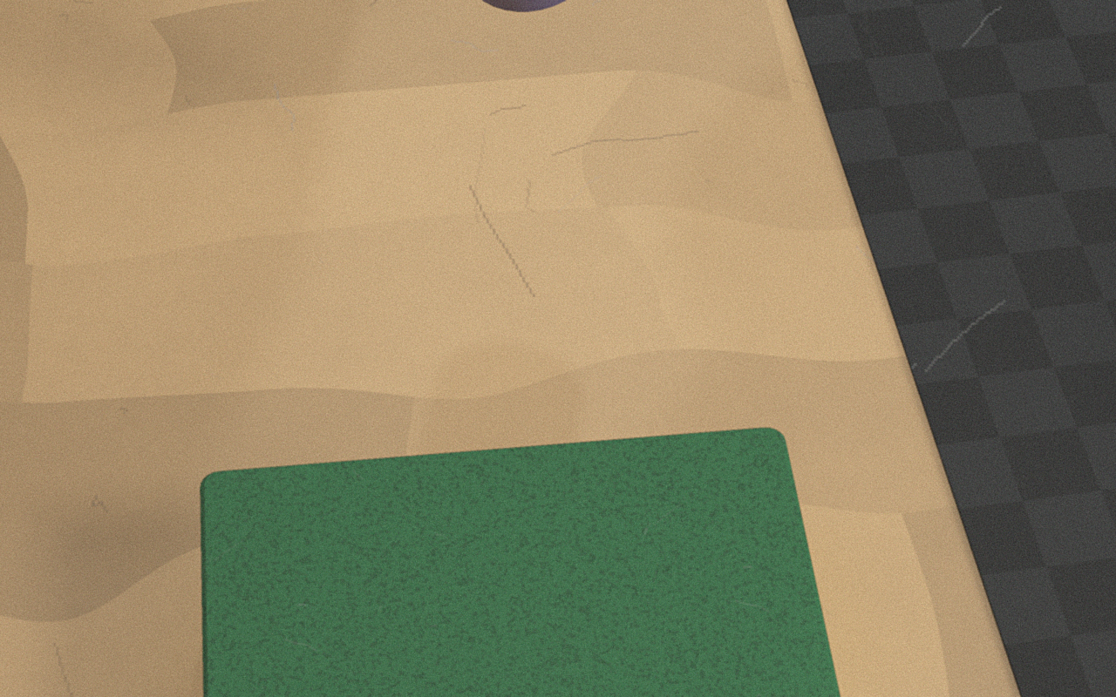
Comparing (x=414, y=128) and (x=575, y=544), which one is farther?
(x=414, y=128)

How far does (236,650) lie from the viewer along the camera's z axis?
1.448ft

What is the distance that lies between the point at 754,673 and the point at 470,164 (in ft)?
0.568

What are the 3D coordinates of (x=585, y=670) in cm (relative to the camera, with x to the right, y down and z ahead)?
(0.5, 5.8, 43.9)

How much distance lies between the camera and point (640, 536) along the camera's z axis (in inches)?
18.06

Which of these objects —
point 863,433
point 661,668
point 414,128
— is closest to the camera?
point 661,668

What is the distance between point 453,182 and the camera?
1.849 ft

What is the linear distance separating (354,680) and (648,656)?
0.175ft

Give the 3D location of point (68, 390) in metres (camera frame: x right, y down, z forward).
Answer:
(-0.105, 0.009, 0.523)

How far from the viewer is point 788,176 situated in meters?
0.566

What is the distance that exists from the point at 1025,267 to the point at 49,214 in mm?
222

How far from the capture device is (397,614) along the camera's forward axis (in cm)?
44.7

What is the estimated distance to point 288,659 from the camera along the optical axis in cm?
44.0

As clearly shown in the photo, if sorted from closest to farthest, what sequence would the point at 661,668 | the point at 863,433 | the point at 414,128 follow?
the point at 661,668 < the point at 863,433 < the point at 414,128

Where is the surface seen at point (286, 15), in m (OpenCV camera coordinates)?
(-0.067, -0.082, 0.601)

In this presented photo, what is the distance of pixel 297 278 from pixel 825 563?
0.447 ft

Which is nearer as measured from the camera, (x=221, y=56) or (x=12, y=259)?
(x=12, y=259)

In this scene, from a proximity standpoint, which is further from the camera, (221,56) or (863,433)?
(221,56)

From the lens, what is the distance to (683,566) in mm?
454

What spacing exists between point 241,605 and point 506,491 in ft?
0.181

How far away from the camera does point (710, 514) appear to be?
46.2 centimetres

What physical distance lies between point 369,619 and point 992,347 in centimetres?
16.3

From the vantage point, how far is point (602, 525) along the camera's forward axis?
1.510 feet
